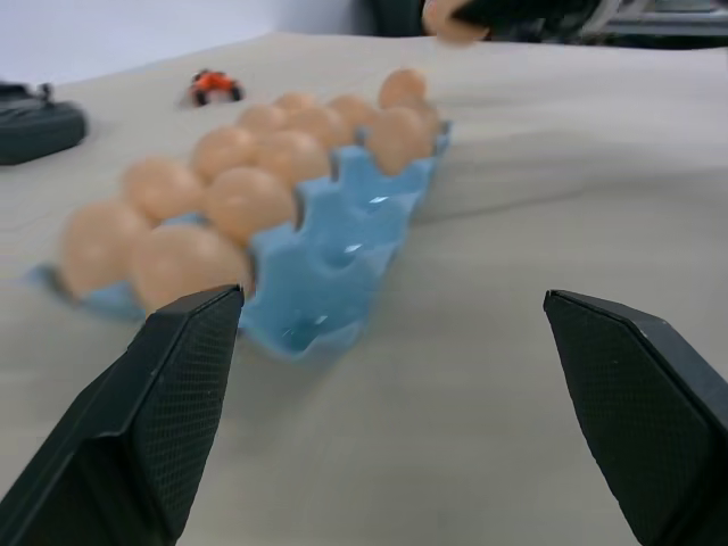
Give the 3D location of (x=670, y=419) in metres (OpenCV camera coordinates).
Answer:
(0.044, 0.021, 0.063)

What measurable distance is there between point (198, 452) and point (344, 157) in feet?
0.670

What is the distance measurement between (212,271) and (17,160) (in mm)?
336

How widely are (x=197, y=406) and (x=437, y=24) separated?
0.298 metres

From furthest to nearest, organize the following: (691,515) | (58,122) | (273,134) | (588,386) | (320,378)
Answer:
1. (58,122)
2. (273,134)
3. (320,378)
4. (588,386)
5. (691,515)

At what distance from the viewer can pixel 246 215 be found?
190 millimetres

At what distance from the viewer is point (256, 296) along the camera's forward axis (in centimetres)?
17.3

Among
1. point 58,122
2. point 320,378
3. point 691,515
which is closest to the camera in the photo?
point 691,515

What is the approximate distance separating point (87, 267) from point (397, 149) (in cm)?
17.8

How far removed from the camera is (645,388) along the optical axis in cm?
6.7

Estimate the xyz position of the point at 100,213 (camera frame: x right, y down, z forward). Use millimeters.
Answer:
(-105, -24, 179)

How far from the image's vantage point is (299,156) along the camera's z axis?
0.230 metres

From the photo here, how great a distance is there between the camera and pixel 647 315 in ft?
0.249

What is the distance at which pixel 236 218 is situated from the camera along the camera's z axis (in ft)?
0.624

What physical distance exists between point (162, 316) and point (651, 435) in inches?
3.14

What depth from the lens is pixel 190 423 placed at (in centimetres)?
7.2

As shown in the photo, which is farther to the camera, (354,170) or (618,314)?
(354,170)

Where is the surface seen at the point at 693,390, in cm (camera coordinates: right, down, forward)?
(4.5, 1.6, 6.0)

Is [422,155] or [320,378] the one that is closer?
[320,378]

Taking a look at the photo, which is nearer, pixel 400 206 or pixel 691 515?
pixel 691 515

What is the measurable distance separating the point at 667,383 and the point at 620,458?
0.058ft

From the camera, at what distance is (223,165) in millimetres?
226

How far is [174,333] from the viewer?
0.233 feet
